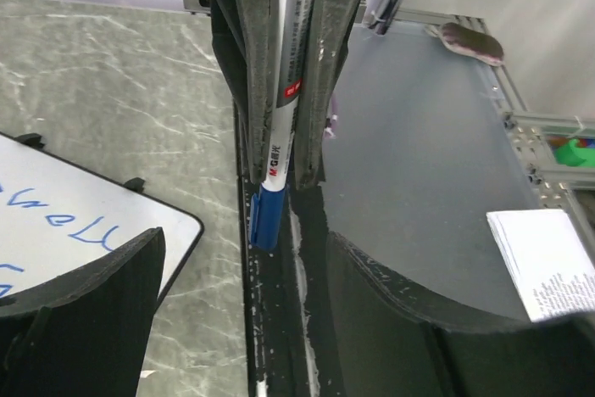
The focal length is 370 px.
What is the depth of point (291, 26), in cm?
10.8
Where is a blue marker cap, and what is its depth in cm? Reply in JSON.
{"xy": [267, 202], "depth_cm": 15.0}
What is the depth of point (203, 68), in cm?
61.9
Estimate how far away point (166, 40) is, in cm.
63.3
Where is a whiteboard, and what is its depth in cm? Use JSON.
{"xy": [13, 216], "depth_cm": 35.7}
